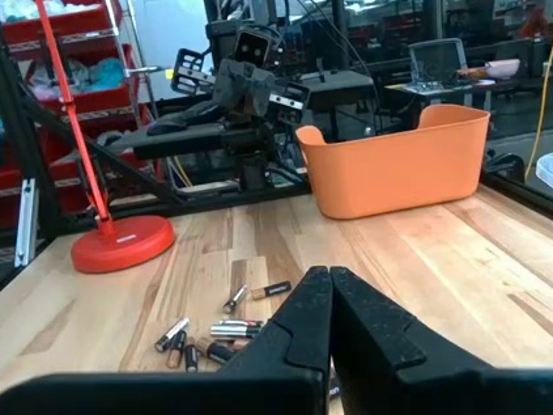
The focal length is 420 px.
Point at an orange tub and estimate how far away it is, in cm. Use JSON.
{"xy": [403, 170], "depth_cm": 58.3}
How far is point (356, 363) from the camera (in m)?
0.08
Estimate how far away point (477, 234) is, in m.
0.51
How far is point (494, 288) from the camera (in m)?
0.41
